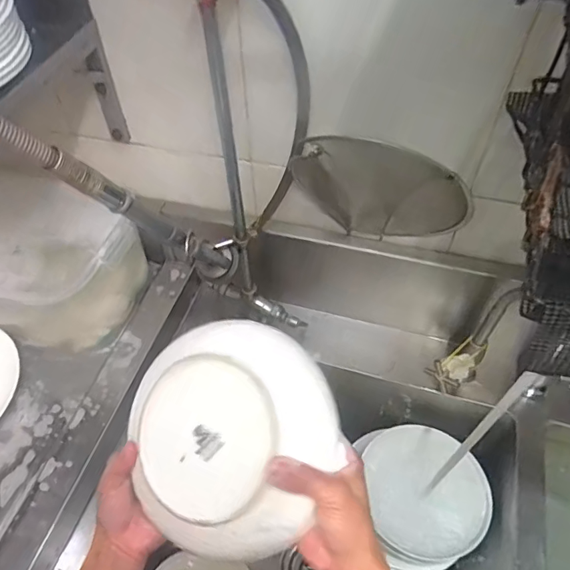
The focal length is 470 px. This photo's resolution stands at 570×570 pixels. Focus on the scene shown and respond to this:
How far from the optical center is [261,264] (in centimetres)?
83.5

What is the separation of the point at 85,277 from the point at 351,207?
1.245 feet

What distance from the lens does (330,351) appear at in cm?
79.0

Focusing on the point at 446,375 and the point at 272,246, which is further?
the point at 272,246

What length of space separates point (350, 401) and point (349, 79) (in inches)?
20.23

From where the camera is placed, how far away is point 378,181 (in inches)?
23.64

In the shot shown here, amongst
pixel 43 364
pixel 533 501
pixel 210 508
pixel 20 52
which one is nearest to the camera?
pixel 210 508

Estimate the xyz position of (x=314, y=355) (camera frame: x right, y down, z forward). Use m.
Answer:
(0.049, 0.120, 0.782)

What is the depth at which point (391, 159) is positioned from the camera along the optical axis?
0.56 metres

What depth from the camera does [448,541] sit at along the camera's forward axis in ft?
2.23

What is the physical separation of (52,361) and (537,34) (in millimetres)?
749

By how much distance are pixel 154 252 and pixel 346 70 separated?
48.3 cm

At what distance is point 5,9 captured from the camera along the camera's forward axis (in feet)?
1.57

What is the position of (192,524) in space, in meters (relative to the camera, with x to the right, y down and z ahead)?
(-0.085, 0.219, 0.413)

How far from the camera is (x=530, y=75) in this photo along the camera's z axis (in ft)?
1.58

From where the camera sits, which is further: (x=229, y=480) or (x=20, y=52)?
(x=20, y=52)

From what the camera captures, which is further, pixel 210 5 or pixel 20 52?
pixel 20 52

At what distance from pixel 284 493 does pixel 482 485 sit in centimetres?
46.6

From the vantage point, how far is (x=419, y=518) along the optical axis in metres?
0.70

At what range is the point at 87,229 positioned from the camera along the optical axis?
708 mm

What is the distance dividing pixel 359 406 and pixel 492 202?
399 millimetres

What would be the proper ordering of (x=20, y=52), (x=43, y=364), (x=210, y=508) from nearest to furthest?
(x=210, y=508) → (x=20, y=52) → (x=43, y=364)

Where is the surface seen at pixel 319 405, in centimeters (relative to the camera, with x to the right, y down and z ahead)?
(3.2, 11.0, 42.3)
